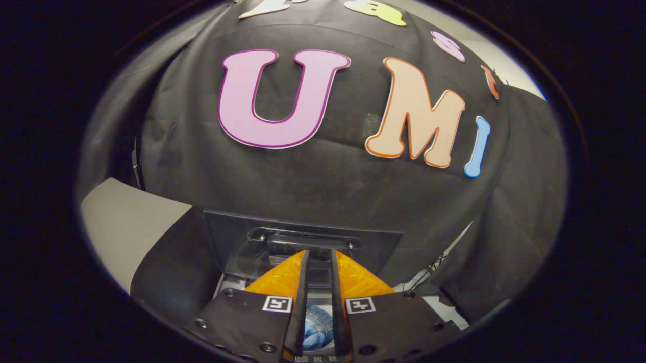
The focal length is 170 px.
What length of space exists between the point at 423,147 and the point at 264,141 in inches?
17.12

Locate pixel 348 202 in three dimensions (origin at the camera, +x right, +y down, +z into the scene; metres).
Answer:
(0.074, 0.070, 0.485)

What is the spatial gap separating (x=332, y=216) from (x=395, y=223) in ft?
0.815

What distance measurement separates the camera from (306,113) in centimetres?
35.3

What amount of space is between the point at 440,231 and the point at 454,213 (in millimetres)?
125

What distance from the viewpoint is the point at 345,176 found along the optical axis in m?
0.444

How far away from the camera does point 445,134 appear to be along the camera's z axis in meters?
0.401

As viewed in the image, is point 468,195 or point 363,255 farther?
point 468,195

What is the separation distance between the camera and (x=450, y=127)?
1.287 ft

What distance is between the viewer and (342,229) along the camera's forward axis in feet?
0.888

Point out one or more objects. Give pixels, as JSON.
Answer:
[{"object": "pale panel", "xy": [446, 308]}, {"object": "handle bar", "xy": [282, 241]}, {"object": "washing machine", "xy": [319, 325]}]

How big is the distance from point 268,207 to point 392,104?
18.37 inches

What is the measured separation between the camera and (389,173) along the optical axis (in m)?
0.453

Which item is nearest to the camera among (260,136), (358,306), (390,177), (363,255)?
(358,306)

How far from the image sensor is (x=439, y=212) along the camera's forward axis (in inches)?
22.39

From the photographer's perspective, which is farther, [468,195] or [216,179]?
[468,195]

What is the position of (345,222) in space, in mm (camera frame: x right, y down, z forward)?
(71, 152, 522)

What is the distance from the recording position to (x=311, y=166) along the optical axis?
0.423 metres
